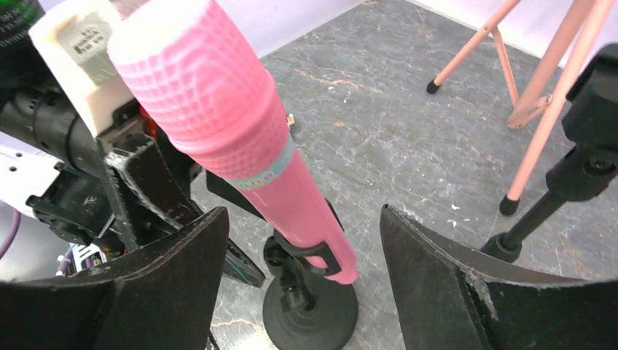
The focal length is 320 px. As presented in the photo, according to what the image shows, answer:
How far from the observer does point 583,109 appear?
0.13 metres

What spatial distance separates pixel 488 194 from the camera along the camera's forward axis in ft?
1.42

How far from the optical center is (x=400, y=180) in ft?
1.53

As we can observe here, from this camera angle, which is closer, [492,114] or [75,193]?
[75,193]

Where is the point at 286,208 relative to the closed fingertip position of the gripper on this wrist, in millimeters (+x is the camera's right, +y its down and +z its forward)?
(-8, -1, 1)

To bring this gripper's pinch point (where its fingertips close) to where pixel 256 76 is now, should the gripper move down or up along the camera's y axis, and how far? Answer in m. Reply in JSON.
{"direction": "up", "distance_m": 0.050}

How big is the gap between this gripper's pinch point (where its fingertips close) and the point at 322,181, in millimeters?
335

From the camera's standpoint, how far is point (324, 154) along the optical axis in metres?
0.51

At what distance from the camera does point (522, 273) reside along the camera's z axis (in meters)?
0.07

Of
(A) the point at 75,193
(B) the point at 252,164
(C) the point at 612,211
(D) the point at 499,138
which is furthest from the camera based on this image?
(D) the point at 499,138

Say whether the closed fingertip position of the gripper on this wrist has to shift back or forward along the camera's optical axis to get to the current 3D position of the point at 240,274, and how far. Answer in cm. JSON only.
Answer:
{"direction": "forward", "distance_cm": 5.3}

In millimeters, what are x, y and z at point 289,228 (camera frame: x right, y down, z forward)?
(-9, 28, 166)

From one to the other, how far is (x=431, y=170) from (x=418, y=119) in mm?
103

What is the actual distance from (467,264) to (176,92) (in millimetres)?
93

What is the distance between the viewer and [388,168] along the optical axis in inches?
18.94

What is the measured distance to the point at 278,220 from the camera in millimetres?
160

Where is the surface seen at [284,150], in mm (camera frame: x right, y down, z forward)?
(-9, -10, 127)

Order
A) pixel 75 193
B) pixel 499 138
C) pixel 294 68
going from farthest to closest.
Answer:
1. pixel 294 68
2. pixel 499 138
3. pixel 75 193

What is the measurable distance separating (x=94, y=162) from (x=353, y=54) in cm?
57.4

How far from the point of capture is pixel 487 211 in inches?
16.50

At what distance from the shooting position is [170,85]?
91 millimetres

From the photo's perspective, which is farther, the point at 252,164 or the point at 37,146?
the point at 37,146

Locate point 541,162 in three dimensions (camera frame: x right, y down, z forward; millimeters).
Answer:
(335, -19, 446)

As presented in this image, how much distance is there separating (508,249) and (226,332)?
0.32m

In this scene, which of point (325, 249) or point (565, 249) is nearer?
point (325, 249)

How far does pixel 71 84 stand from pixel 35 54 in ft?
0.18

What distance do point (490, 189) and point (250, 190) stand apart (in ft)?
1.35
